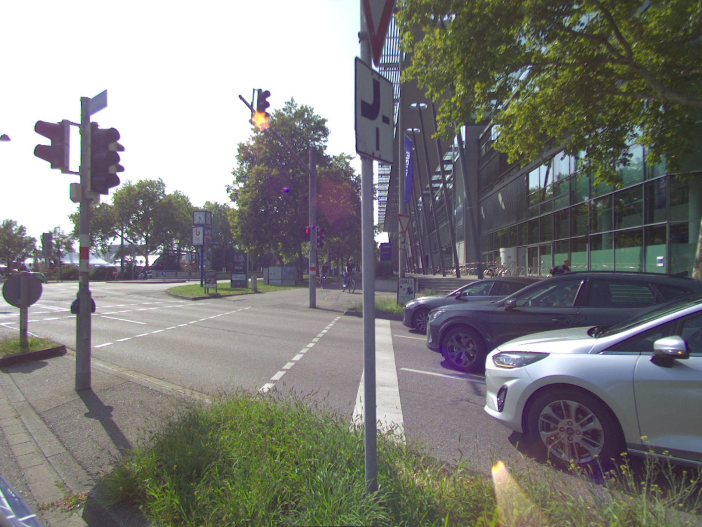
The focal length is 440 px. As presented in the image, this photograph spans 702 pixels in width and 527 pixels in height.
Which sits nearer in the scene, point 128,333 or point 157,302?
point 128,333

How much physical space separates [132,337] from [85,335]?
1111mm

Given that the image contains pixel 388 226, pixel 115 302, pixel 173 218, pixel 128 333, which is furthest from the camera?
pixel 173 218

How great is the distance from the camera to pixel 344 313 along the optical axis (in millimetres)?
16311

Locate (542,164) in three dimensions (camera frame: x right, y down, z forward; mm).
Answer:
(6415, -3237, 14937)

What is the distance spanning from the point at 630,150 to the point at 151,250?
259 ft

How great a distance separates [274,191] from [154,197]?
150ft

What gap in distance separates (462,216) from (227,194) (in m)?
28.0

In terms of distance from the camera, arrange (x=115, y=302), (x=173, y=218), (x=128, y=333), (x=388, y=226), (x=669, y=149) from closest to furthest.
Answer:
(x=388, y=226)
(x=128, y=333)
(x=669, y=149)
(x=115, y=302)
(x=173, y=218)

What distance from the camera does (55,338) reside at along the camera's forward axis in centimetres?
941

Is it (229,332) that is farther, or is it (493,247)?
(493,247)

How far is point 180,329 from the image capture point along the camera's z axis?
446 inches

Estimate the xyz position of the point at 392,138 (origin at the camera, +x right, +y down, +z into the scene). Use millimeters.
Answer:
(186, -556, 2008)

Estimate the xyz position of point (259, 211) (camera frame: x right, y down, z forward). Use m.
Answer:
(-9.13, -4.98, 43.46)

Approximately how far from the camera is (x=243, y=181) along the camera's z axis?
42405 millimetres

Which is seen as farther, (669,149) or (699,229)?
(699,229)

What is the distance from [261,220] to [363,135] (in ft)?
126

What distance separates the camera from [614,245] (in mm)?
23053

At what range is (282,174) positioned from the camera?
38041 mm

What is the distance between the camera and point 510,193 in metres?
40.2

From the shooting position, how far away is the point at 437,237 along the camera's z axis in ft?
145

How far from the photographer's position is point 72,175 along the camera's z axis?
517 centimetres

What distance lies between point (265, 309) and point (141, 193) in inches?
2621
